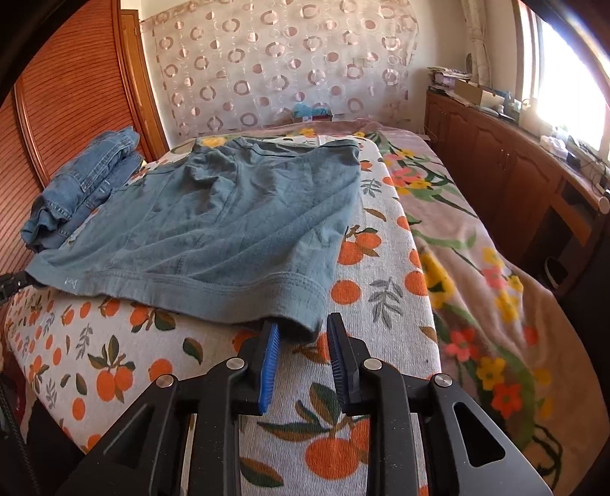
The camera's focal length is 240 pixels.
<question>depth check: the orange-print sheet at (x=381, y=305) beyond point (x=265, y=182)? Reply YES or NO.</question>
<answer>NO</answer>
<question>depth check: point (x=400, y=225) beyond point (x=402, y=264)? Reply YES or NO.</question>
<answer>YES</answer>
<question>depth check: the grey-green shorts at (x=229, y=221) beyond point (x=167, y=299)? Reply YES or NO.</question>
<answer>YES</answer>
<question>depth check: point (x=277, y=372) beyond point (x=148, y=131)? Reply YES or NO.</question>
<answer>NO</answer>
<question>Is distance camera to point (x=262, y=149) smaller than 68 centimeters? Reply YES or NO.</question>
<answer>YES</answer>
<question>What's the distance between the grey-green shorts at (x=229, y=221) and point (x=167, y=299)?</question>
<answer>9.1 centimeters</answer>
